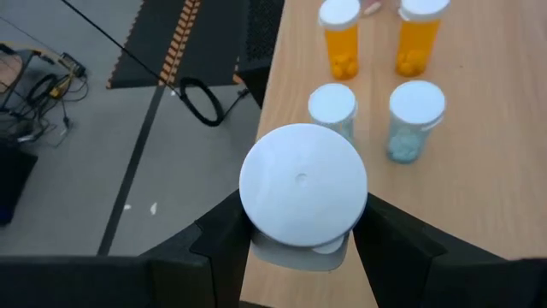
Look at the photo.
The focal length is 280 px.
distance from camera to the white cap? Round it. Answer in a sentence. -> It's 8 cm away.
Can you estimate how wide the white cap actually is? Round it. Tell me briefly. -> About 4 cm, judging by the image.
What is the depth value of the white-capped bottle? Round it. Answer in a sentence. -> The white-capped bottle sits about 8 cm away.
